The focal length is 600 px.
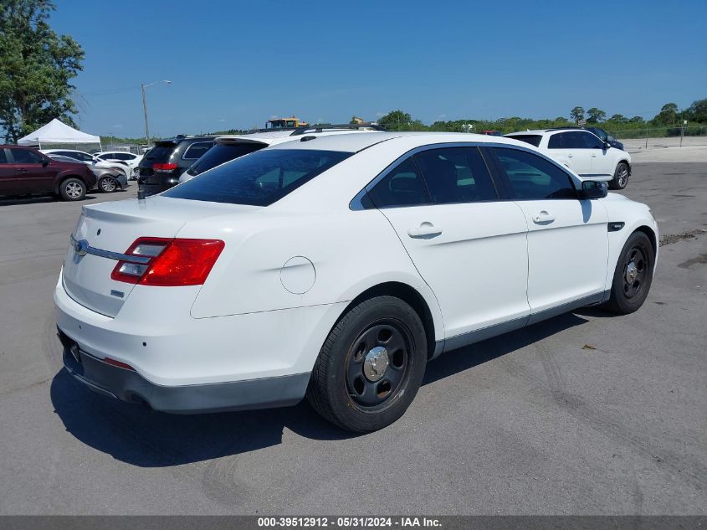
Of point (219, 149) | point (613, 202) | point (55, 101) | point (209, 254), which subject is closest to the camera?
point (209, 254)

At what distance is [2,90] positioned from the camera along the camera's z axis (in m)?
40.5

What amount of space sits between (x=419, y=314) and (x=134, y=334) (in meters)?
1.71

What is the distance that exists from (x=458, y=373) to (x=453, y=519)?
1.73m

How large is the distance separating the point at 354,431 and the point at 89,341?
4.95 feet

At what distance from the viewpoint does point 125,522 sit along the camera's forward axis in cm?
273

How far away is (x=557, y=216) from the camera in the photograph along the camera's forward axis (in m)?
4.54

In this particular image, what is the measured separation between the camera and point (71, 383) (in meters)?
4.28

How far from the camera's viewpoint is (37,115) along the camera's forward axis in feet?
145

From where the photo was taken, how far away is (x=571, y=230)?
15.3 ft

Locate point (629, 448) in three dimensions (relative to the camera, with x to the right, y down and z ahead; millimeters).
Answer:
(1506, 1000, 3293)

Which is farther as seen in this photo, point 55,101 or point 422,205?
point 55,101

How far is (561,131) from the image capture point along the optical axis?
51.8ft

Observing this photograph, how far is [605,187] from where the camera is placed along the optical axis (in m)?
4.98

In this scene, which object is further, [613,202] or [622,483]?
[613,202]

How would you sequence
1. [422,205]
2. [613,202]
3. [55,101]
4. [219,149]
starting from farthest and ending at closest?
[55,101] → [219,149] → [613,202] → [422,205]

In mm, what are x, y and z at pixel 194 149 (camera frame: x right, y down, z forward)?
(-3487, -2533, 13242)

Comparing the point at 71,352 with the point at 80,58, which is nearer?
the point at 71,352

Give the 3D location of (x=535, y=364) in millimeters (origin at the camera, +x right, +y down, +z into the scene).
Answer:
(1357, 741, 4492)

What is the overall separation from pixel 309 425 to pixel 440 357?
4.98ft

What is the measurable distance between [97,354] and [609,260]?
406 cm

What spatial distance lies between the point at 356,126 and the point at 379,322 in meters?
8.55

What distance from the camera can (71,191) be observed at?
18047 mm
